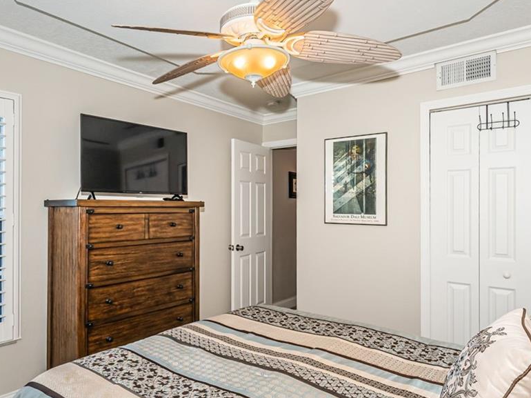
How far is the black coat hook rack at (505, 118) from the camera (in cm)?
300.7
